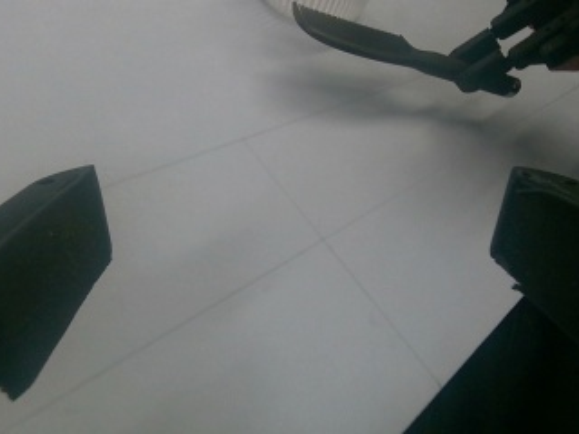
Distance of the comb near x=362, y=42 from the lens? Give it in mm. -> about 304 mm
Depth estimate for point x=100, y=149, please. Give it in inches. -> about 9.3 in
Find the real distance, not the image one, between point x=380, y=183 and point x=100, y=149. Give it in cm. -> about 19.5 cm
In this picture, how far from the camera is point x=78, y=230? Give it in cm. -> about 7.5 cm
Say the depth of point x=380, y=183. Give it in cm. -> about 29.7 cm
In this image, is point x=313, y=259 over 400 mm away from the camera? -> no
